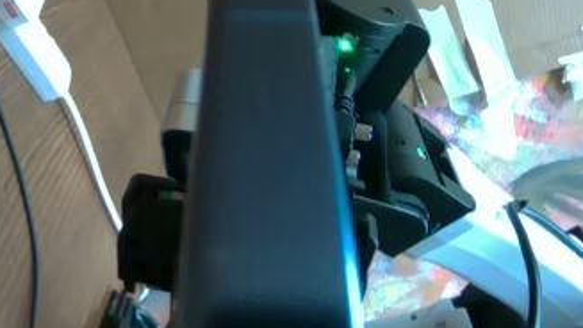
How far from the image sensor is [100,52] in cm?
81.0

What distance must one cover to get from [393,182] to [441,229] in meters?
0.06

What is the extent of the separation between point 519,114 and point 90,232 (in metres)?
0.76

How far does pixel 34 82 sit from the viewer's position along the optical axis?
59.6 cm

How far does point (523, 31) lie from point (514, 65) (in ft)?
0.19

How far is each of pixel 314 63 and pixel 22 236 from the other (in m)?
0.52

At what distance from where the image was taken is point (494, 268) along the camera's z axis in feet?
1.30

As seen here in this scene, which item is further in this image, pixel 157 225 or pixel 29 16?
pixel 29 16

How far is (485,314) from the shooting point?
48.9cm

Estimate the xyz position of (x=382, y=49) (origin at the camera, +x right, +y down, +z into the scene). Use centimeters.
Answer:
(4.0, -5.2, 26.5)

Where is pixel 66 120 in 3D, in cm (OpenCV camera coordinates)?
(-26.6, -5.1, 65.8)

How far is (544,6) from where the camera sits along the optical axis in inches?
37.28

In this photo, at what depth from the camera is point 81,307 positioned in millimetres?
590

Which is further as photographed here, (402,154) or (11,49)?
(11,49)

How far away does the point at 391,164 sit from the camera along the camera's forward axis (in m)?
0.31

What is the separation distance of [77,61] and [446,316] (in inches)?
20.84

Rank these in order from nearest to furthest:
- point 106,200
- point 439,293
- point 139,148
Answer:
point 106,200, point 139,148, point 439,293

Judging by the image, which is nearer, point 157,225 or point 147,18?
point 157,225

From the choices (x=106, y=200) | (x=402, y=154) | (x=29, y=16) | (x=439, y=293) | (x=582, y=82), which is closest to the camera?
(x=402, y=154)

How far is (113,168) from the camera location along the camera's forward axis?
2.465 feet

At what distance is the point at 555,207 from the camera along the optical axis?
115.4 centimetres

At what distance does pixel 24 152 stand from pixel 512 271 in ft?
1.45

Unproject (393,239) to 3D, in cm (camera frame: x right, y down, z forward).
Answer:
(5.1, 3.9, 31.2)
